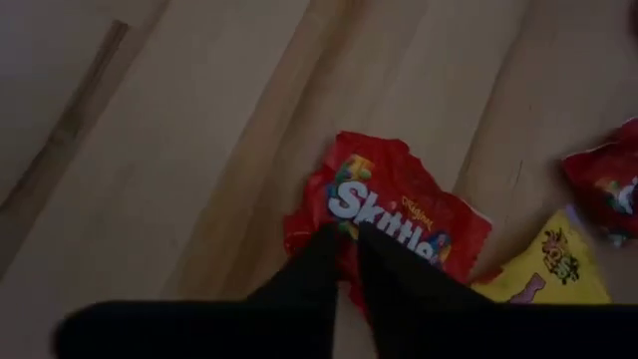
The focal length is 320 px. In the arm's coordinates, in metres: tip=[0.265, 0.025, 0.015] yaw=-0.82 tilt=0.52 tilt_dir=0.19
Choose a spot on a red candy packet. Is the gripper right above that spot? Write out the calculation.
Red candy packet: at (373, 185)
Spot straight below the gripper: (330, 234)
Error right in the picture ~ 0.009 m
Error up in the picture ~ 0.018 m
Picture right, in the arm's axes = (cos(yaw), sin(yaw)) = (cos(-0.82), sin(-0.82)) = (0.682, -0.731)
Picture up, in the arm's axes = (-sin(yaw), cos(yaw)) = (0.731, 0.682)
Move = error right * picture right + error up * picture up = 0.009 * (0.682, -0.731) + 0.018 * (0.731, 0.682) = (0.019, 0.006) m
Goal = tip + move = (0.265, 0.025) + (0.019, 0.006) = (0.284, 0.031) m
Distance to move = sqrt(0.019**2 + 0.006**2) = 0.01992 m
Lined up (within 0.02 m)? 0.01992 < 0.02, so yes
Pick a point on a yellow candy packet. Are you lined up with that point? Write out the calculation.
Yellow candy packet: at (550, 275)
Spot straight below the gripper: (330, 234)
Error right in the picture ~ 0.101 m
Error up in the picture ~ -0.021 m
Picture right, in the arm's axes = (cos(yaw), sin(yaw)) = (cos(-0.82), sin(-0.82)) = (0.682, -0.731)
Picture up, in the arm's axes = (-sin(yaw), cos(yaw)) = (0.731, 0.682)
Move = error right * picture right + error up * picture up = 0.101 * (0.682, -0.731) + (-0.021) * (0.731, 0.682) = (0.054, -0.088) m
Goal = tip + move = (0.265, 0.025) + (0.054, -0.088) = (0.319, -0.063) m
Distance to move = sqrt(0.054**2 + (-0.088)**2) = 0.103 m
Lined up (within 0.02 m)? 0.103 >= 0.02, so no
